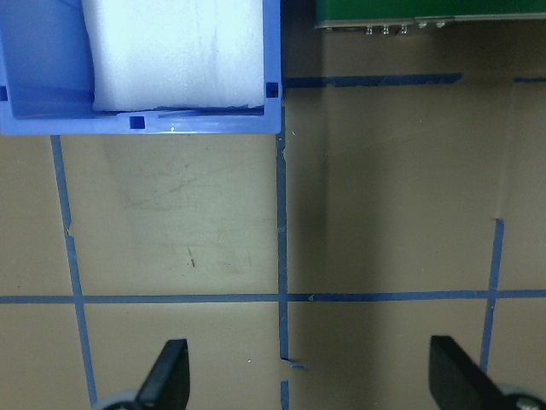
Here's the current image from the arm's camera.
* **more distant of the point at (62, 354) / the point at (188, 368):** The point at (62, 354)
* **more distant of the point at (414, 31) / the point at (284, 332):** The point at (284, 332)
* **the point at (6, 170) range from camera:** 42.3 cm
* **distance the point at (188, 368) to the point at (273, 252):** 29.6 cm
